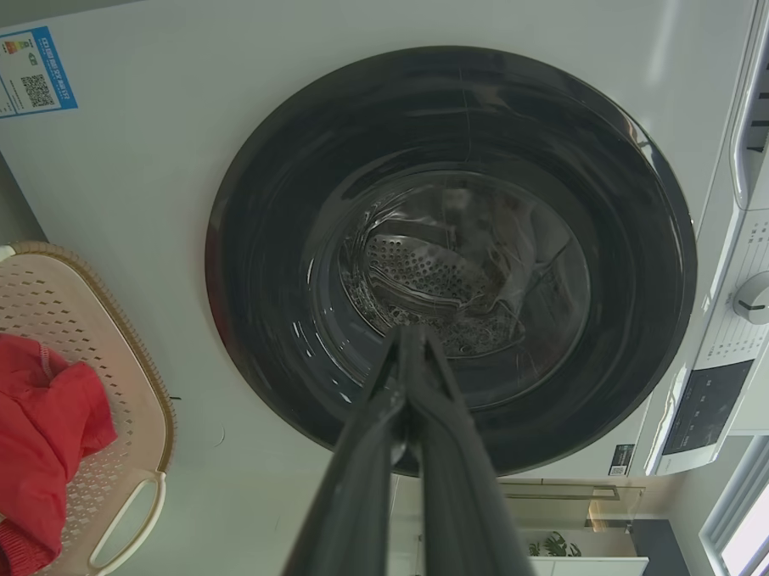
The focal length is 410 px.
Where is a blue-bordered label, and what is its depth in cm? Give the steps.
Location: (13, 64)
Endpoints: (7, 34), (24, 114)
Apparent size = √((24 - 7)² + (114 - 34)²) = 82 px
Physical size ≈ 6.8 cm
Distance = focal length · physical size / apparent size = 410 · 6.8 / 82 = 34.0 cm
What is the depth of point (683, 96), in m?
0.326
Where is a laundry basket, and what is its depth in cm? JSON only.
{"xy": [35, 295], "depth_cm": 38.3}
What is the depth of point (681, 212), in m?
0.341
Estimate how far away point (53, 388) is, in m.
0.396
